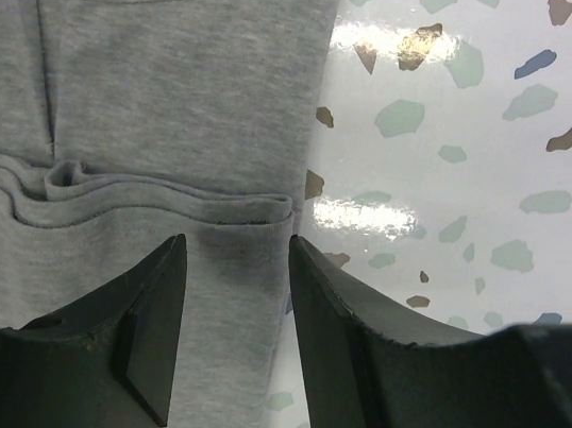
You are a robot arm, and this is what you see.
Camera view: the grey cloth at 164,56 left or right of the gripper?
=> Looks like left.
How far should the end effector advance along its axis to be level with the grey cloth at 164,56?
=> Around 0.064 m forward.
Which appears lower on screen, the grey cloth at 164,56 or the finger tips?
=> The finger tips are lower in the photo.
